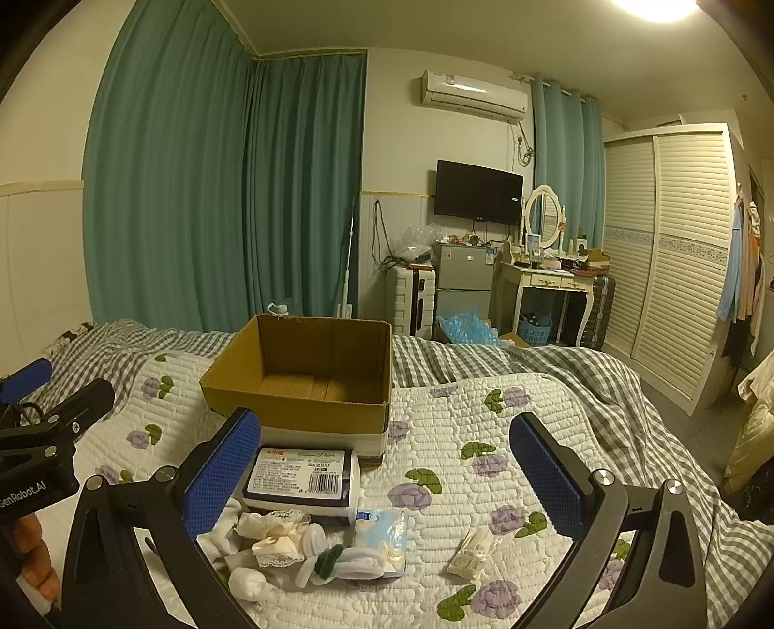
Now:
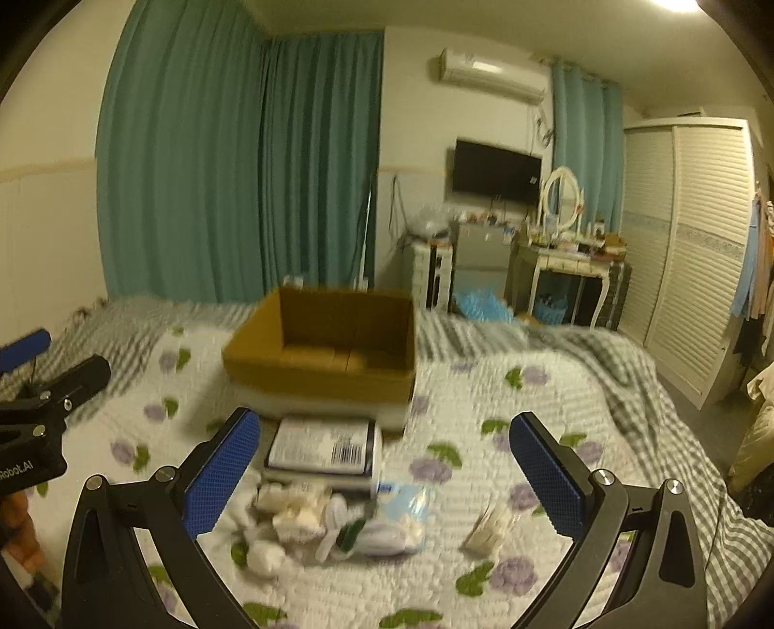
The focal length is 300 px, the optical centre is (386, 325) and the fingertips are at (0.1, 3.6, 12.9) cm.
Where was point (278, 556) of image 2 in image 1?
[258, 582]
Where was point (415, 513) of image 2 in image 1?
[394, 539]
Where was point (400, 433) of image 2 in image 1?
[378, 461]
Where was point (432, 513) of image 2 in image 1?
[412, 539]
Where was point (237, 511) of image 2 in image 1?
[219, 538]
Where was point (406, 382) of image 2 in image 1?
[382, 410]
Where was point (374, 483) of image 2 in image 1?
[351, 511]
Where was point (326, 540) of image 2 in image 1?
[305, 567]
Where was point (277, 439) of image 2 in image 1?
[255, 468]
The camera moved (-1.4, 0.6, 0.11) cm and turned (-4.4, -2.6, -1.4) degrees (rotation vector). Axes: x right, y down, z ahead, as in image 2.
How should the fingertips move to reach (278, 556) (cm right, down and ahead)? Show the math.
In image 1: (258, 582)
Lens distortion: too large to triangulate
Depth ~ 18.9 cm
Right of the camera ~ -9.4 cm
Down from the camera ~ 20.1 cm
From the fingertips = (right, down, depth) - fingertips = (-9.4, 20.1, 18.9) - (0.1, 3.6, 12.9) = (-9.5, 16.5, 6.0) cm
Would the fingertips close on that exact spot? no
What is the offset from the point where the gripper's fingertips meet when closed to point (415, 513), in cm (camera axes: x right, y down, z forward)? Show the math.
In image 1: (394, 539)
Lens distortion: too large to triangulate
Depth ~ 24.0 cm
Right of the camera ~ 2.7 cm
Down from the camera ~ 17.7 cm
From the fingertips = (right, down, depth) - fingertips = (2.7, 17.7, 24.0) - (0.1, 3.6, 12.9) = (2.6, 14.1, 11.1) cm
Would the fingertips close on that exact spot? no
